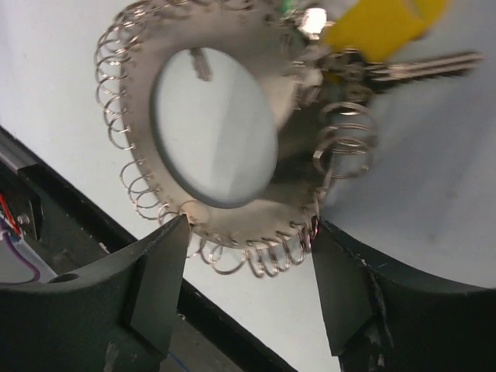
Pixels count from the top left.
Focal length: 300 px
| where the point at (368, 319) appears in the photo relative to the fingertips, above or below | Below. |
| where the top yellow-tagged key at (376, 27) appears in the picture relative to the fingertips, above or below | Above. |
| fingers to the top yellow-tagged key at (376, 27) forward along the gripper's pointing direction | 1.1 in. |
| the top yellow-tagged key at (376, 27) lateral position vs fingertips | Right 1.7 in. |
